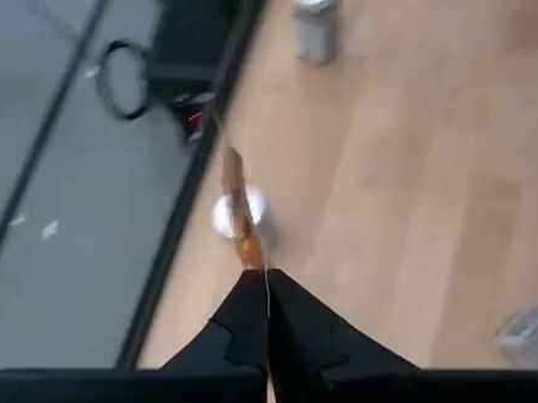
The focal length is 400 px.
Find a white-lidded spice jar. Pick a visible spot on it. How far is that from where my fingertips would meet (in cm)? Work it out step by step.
Where the fingertips would meet: at (262, 294), depth ≈ 11.0 cm
White-lidded spice jar: at (324, 43), depth ≈ 46.7 cm
Forward = object depth - fingertip depth = 46.7 - 11.0 = 35.7 cm
Right of the fingertips ≈ 10.7 cm
Down from the fingertips ≈ -23.3 cm
Straight-line distance = √(forward² + right² + down²) = √(35.7² + 10.7² + (-23.3)²) = 44.0 cm
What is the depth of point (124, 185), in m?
1.539
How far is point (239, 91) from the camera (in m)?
0.535
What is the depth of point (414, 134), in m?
0.459
